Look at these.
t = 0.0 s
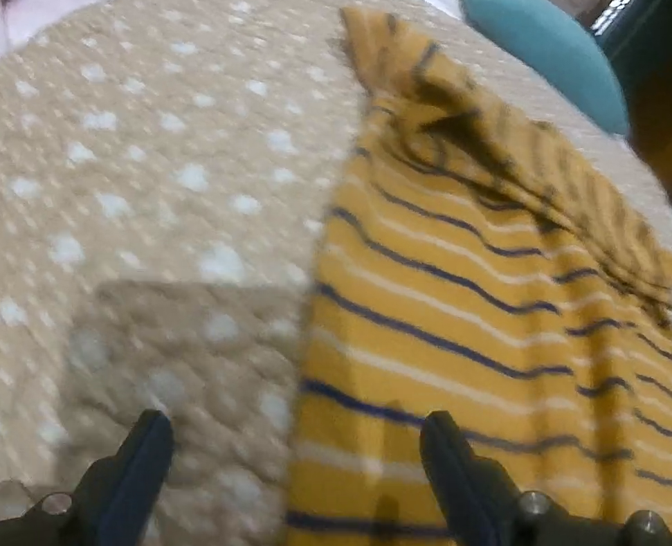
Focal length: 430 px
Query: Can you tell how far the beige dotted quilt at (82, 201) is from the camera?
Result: 14.2 cm
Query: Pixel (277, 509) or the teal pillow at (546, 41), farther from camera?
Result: The teal pillow at (546, 41)
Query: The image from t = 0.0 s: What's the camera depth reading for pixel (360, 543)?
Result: 11.3 cm
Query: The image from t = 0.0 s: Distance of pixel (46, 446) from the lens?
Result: 9.0 cm
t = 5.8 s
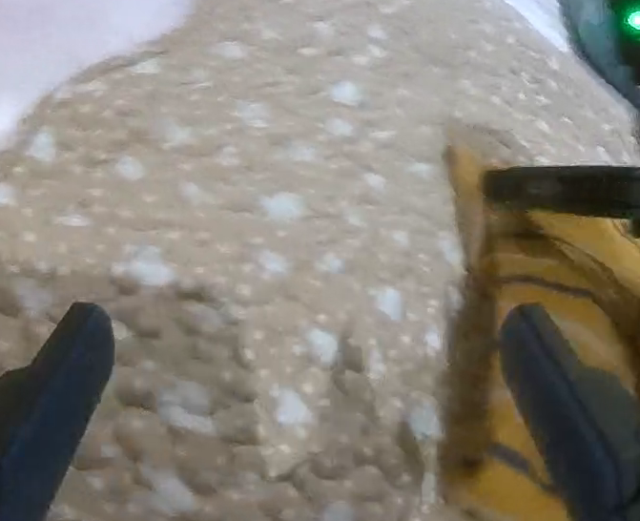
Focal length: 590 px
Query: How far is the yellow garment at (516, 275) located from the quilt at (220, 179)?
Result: 12.8 cm
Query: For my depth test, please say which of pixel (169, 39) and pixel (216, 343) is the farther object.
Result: Pixel (169, 39)
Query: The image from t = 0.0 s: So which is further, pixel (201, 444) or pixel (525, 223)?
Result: Pixel (525, 223)
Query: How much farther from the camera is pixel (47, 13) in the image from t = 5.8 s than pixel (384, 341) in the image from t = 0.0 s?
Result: 4.9 cm
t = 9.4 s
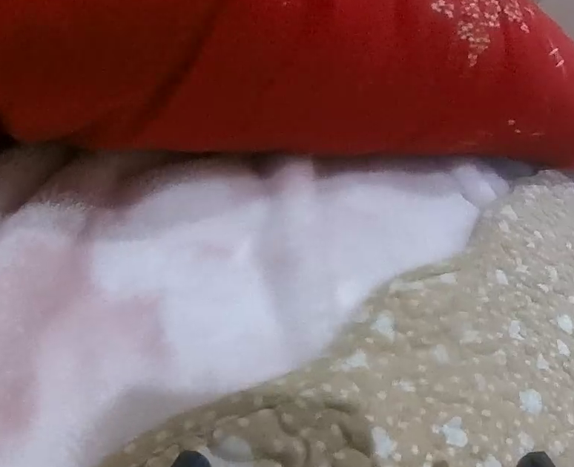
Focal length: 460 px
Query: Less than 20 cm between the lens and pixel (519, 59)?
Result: No
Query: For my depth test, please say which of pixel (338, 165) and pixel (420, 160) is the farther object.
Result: Pixel (420, 160)
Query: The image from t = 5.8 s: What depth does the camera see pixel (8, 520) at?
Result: 6.7 cm
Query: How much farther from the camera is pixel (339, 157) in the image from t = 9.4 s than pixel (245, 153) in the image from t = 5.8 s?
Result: 5.5 cm
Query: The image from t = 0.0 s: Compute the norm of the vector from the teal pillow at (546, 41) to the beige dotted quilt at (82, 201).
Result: 82.0 cm
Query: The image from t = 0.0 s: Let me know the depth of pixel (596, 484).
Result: 16.5 cm
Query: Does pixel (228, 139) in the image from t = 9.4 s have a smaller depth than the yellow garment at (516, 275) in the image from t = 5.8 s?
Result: Yes
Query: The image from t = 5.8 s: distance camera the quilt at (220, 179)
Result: 21.5 cm
